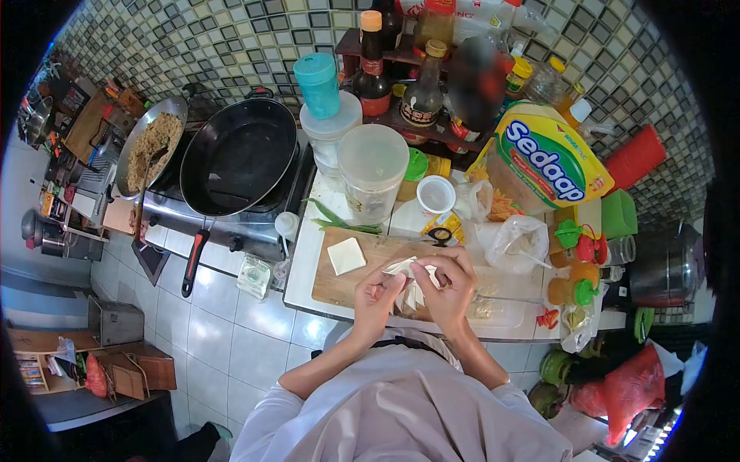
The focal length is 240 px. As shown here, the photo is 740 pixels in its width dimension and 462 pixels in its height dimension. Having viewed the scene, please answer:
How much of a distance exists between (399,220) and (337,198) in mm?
137

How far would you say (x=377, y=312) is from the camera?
0.941 ft

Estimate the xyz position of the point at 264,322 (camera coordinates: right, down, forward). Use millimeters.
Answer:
(-585, 517, 1295)

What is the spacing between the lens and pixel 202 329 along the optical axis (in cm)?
127.6

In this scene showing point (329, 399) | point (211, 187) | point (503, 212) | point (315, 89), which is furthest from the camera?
point (211, 187)

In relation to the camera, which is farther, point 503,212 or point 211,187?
point 211,187

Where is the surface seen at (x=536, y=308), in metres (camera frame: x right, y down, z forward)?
(0.407, 0.163, 0.420)

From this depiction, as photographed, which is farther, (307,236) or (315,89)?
(307,236)

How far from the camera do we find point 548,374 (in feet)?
3.50

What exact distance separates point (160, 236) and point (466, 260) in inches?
40.03

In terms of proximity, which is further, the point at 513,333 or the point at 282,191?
the point at 282,191

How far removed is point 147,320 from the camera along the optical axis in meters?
1.25

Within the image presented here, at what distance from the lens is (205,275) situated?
1.32 metres

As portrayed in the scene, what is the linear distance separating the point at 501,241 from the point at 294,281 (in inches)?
16.02

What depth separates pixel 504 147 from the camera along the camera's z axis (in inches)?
12.22

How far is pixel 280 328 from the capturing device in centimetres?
128.5

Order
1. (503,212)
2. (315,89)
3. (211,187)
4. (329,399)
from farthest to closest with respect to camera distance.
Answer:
(211,187)
(503,212)
(315,89)
(329,399)

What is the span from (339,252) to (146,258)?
1934 mm

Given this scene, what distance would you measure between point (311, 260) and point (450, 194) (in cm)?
29.6

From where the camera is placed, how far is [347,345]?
0.981 feet

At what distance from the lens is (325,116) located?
29.2cm

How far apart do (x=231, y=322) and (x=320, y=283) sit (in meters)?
1.27

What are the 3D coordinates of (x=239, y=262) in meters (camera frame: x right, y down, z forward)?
(-0.375, 0.075, 0.662)
